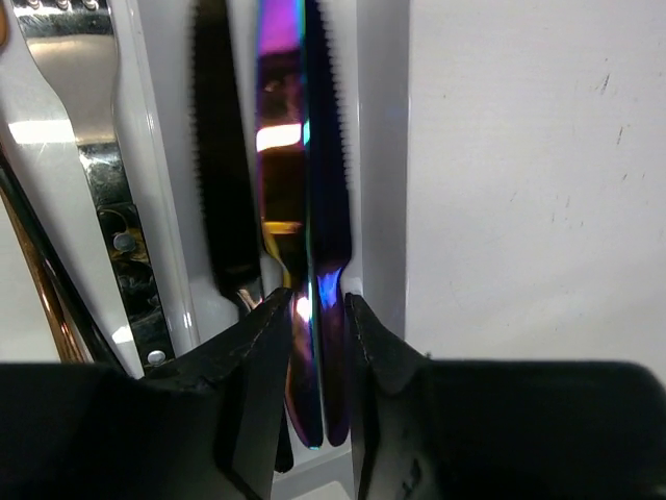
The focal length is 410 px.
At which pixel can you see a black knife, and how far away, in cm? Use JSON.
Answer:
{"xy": [222, 189], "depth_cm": 14.9}

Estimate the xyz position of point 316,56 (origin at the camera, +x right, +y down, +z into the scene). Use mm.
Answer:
(-6, -72, 148)

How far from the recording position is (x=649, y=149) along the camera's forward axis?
0.850 ft

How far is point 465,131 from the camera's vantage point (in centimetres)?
19.5

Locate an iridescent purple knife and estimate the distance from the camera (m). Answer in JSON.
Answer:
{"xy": [282, 135], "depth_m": 0.150}

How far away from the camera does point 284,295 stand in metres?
0.138

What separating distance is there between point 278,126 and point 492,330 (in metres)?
0.180

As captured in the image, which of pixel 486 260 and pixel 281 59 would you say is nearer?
pixel 281 59

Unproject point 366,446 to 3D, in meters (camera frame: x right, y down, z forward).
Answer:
(0.005, 0.029, 0.061)

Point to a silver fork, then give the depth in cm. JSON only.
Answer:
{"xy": [88, 125], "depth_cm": 12.5}

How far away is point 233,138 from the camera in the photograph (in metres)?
0.146

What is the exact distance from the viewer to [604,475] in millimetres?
29

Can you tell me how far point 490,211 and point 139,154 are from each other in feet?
0.558

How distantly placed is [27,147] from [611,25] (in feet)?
0.888

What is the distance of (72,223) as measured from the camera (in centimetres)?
13.3

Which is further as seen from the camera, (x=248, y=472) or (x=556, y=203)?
(x=556, y=203)

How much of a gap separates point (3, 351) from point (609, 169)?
31.4 centimetres

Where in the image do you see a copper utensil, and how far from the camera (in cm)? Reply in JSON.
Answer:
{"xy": [45, 300], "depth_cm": 13.5}

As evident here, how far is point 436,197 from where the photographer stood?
20.0 centimetres

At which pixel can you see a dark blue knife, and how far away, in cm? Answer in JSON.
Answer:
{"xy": [326, 208], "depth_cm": 16.3}

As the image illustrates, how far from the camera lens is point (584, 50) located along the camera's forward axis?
0.691ft

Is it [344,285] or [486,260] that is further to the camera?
[486,260]
